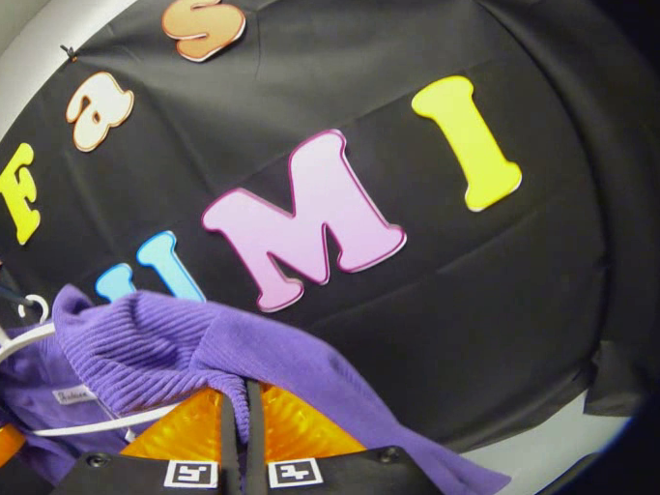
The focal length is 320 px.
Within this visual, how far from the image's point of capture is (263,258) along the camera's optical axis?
60.3 cm

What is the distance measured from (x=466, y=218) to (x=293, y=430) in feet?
1.905

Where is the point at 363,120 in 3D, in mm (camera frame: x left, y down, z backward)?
(-78, -269, -547)

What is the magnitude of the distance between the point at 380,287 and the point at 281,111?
0.437m

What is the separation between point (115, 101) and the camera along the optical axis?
1.795ft

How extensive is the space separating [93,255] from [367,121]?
2.471 feet

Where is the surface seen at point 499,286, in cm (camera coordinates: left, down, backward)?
(-38.5, 9.8, -61.2)

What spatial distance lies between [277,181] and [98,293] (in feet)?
1.948

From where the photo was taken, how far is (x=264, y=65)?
0.531 meters

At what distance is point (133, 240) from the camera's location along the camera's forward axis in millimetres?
613

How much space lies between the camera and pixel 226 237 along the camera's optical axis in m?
0.597

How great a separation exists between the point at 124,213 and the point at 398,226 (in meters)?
0.610

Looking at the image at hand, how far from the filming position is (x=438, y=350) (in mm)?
654

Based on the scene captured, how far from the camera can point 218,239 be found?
0.603 metres

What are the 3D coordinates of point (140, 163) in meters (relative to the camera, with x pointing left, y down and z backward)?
(0.417, -0.218, -0.578)

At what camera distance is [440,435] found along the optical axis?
0.746 meters

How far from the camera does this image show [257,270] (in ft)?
1.999

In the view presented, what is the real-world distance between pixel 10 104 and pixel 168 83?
2.755ft

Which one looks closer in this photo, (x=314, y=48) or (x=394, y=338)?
(x=314, y=48)

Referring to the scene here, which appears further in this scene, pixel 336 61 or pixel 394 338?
pixel 394 338
